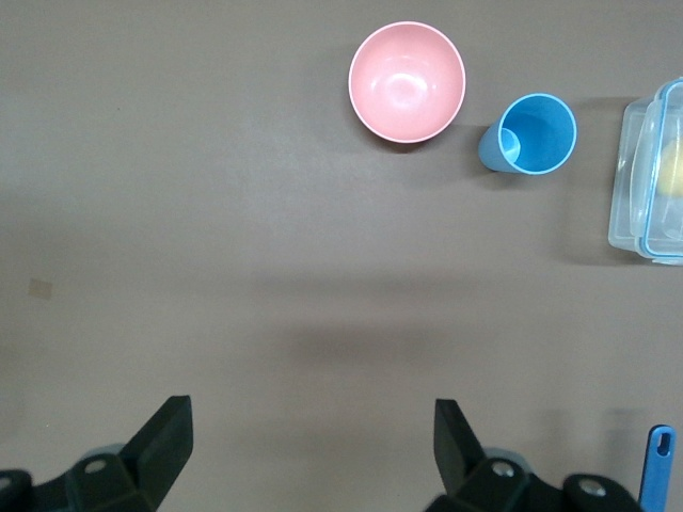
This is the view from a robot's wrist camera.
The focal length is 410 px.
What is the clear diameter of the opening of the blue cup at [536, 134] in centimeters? 7.6 centimeters
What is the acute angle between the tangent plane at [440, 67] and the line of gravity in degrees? 41°
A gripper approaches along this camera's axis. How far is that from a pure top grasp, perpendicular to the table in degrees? 6°
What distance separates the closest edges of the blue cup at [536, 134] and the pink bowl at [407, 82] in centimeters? 3.7 centimeters
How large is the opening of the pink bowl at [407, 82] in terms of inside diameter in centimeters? 12.5 centimeters
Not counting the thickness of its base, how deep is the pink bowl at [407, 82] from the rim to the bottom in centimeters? 3.9 centimeters
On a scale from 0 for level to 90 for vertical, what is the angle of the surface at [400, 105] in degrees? 1°
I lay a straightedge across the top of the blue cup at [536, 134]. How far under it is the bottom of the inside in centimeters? 10.1 centimeters
